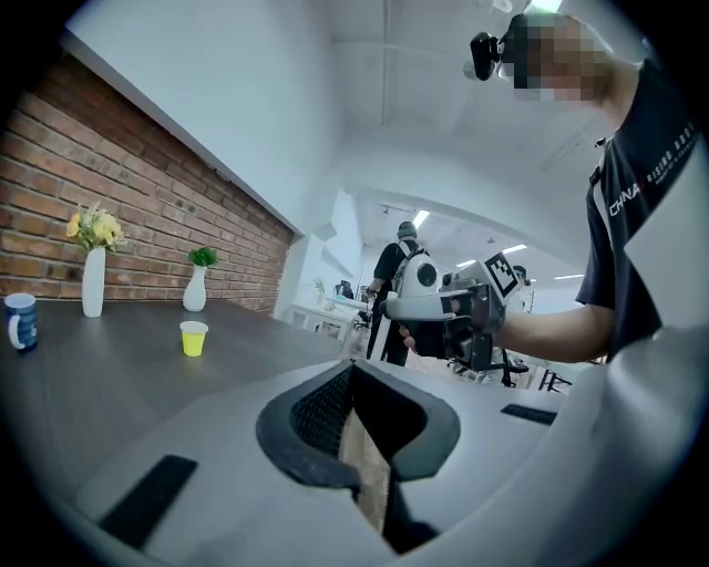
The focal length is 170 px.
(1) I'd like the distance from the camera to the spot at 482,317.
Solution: 0.17 m
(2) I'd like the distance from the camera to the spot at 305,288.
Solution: 1.75 m
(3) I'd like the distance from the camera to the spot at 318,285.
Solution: 1.82 m
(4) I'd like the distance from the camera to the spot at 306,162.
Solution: 1.25 m
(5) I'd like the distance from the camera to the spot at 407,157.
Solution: 1.68 m
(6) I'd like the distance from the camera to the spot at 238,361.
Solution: 0.40 m
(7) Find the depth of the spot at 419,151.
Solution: 1.66 m
